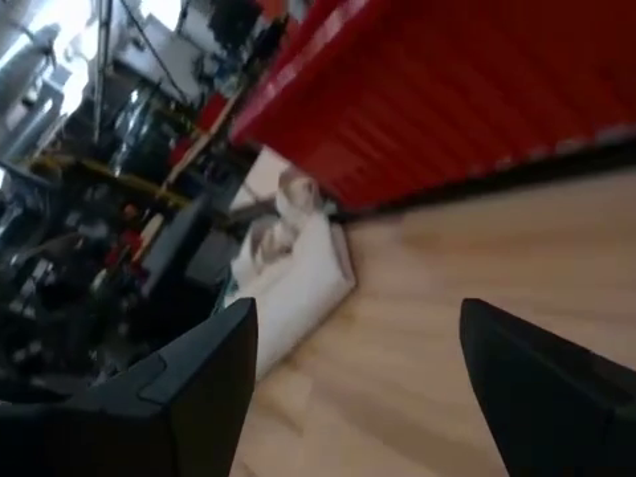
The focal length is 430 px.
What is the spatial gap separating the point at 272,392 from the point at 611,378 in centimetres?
60.7

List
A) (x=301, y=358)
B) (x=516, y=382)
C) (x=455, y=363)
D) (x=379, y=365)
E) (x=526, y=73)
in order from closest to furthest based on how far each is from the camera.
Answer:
(x=516, y=382) < (x=526, y=73) < (x=455, y=363) < (x=379, y=365) < (x=301, y=358)

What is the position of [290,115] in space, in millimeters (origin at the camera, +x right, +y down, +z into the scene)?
(-29, -131, 459)

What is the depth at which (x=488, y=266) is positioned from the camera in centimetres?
41.7

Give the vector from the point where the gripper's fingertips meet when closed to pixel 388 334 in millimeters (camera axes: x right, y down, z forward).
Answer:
(69, 89, 375)

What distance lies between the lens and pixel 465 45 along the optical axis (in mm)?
296

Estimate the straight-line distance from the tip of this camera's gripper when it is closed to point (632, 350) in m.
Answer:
0.26

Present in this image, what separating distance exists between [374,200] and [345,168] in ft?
0.23

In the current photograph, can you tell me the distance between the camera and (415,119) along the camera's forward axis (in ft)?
1.27

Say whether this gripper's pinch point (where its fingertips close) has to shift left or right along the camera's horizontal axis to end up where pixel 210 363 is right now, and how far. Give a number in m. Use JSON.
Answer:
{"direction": "left", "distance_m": 0.029}

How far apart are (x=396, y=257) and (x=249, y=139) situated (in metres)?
0.24

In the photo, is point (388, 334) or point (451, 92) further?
point (388, 334)

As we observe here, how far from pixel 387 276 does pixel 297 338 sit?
0.17m

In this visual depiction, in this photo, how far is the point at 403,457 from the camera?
37.6 cm

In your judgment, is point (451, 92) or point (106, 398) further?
point (451, 92)

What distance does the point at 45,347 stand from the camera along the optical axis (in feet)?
1.74

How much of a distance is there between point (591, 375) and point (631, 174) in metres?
0.36

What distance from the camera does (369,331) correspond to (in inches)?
20.36

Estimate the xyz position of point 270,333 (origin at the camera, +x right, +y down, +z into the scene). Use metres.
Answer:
(-0.071, 0.143, 0.650)

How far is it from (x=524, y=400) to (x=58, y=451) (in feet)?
0.24

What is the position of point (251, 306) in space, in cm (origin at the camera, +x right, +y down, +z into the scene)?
(-1.5, 1.6, 9.9)

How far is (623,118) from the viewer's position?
0.979 feet

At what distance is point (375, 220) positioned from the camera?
2.156ft

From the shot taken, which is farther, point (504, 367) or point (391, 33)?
point (391, 33)

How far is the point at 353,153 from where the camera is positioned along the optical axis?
48.0cm

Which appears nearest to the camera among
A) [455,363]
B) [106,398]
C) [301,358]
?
[106,398]

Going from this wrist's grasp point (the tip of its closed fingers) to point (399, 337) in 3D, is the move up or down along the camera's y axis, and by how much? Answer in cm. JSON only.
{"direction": "down", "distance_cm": 8.8}
